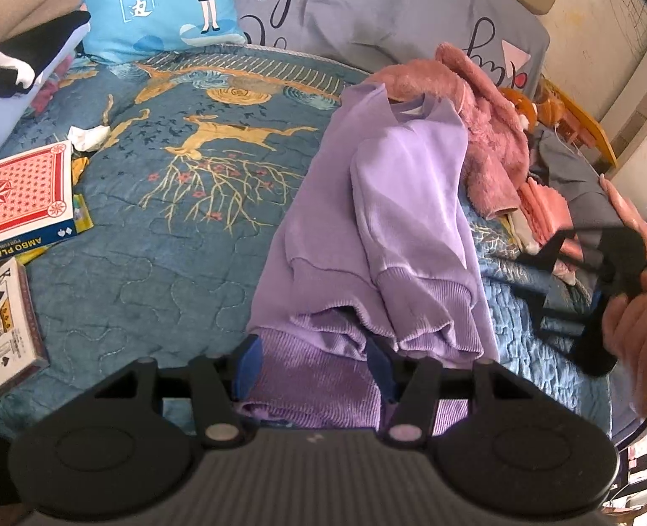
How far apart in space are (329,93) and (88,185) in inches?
16.74

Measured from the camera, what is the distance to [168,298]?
0.200m

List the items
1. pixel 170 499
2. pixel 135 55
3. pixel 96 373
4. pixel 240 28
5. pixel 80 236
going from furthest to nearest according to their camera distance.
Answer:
pixel 240 28, pixel 135 55, pixel 80 236, pixel 96 373, pixel 170 499

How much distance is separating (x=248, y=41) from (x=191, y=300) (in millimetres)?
625

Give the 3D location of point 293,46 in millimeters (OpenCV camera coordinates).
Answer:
(-64, -492, 580)

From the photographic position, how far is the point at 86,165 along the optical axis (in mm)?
258

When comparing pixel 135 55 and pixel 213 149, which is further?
pixel 135 55

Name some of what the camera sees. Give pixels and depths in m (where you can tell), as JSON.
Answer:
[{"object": "blue cushion", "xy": [158, 15]}, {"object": "pink fluffy garment", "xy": [487, 129], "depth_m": 0.467}, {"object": "blue quilt", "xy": [158, 264], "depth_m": 0.211}, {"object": "lilac sweatshirt", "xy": [326, 251], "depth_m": 0.218}]

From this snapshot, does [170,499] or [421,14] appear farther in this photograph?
[421,14]

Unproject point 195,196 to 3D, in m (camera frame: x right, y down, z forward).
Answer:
(-0.114, -0.059, 0.257)

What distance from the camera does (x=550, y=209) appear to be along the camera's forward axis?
1.439ft

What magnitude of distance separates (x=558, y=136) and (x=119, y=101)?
101.6 cm

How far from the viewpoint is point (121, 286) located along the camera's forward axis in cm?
19.1

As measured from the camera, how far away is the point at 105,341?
6.46 inches

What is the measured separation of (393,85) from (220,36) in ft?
1.158

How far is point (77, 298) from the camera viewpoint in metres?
0.173

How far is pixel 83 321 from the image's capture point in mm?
166

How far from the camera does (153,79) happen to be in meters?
0.423
